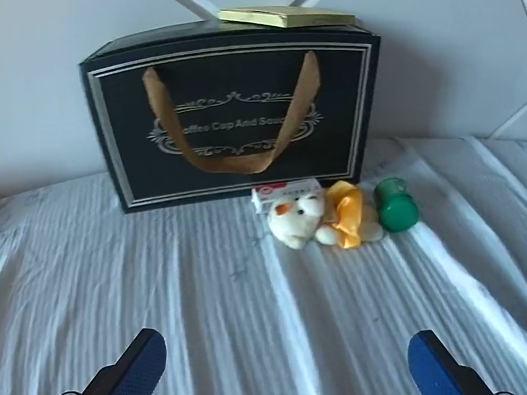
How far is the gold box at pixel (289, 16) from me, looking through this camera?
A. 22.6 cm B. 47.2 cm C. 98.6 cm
A. 22.6 cm

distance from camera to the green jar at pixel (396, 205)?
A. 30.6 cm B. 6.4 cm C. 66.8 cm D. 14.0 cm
A. 30.6 cm

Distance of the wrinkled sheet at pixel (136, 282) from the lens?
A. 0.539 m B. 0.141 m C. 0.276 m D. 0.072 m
C. 0.276 m

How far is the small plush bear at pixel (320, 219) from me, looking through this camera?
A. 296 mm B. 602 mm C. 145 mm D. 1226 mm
A. 296 mm

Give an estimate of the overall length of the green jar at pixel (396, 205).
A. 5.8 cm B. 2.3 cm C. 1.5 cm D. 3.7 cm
A. 5.8 cm

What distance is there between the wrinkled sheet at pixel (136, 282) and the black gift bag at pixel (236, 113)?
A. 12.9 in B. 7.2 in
B. 7.2 in

